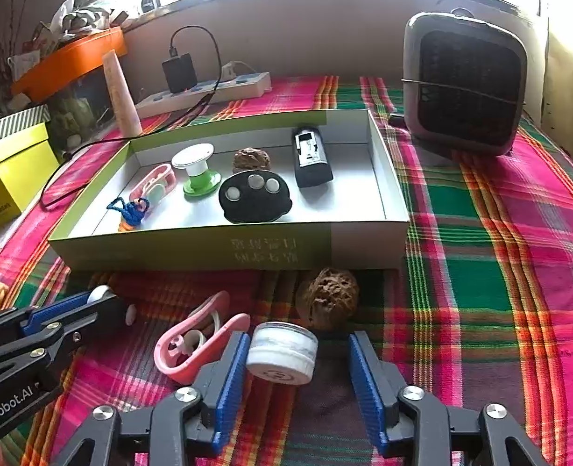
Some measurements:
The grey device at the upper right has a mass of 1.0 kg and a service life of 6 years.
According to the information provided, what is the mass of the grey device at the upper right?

1.0 kg

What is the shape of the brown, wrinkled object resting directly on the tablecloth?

It is roughly spherical.

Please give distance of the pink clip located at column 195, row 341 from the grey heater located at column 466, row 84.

about 0.274m

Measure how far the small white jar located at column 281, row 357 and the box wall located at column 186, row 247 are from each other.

about 0.086m

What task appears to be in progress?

Picking up small items and placing them in a box

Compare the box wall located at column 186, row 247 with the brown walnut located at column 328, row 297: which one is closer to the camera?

the brown walnut

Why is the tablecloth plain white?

It is not; it is multicoloured plaid.

